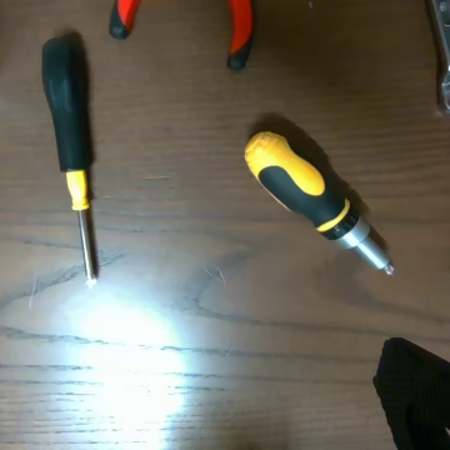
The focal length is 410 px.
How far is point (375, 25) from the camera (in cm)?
23.4
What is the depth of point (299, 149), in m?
0.247
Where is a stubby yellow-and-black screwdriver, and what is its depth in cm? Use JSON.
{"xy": [290, 179], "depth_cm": 22.0}
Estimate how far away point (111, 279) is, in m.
0.266
